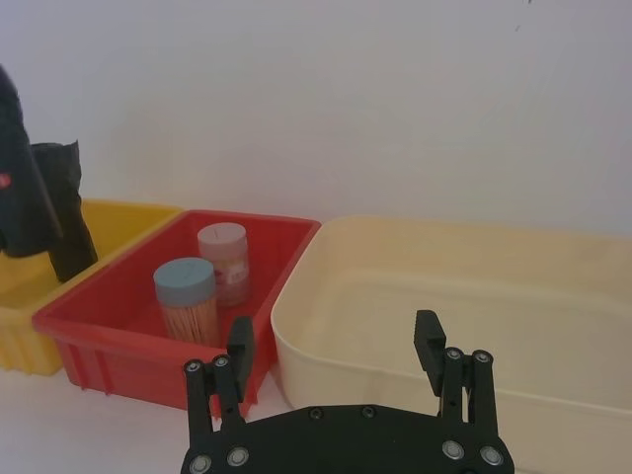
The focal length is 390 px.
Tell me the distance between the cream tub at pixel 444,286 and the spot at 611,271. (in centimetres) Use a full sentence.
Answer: The estimated distance from the spot at 611,271 to the cream tub at pixel 444,286 is 16.7 cm.
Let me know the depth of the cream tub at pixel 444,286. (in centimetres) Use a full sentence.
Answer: The distance from the camera to the cream tub at pixel 444,286 is 44.8 cm.
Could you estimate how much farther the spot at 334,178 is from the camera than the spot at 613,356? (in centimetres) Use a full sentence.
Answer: The additional distance from the camera to the spot at 334,178, beyond the spot at 613,356, is 15.9 cm.
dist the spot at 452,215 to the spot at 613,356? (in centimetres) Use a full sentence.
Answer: The real-world distance between the spot at 452,215 and the spot at 613,356 is approximately 21.1 cm.
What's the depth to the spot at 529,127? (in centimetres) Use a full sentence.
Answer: The camera is separated from the spot at 529,127 by 40.2 cm.
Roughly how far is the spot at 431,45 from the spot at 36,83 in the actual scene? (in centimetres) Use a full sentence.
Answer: The vector from the spot at 431,45 to the spot at 36,83 has a length of 54.2 cm.
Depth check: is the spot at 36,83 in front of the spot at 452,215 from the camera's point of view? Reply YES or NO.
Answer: NO
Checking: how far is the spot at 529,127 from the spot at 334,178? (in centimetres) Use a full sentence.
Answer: The actual distance between the spot at 529,127 and the spot at 334,178 is close to 22.5 cm.
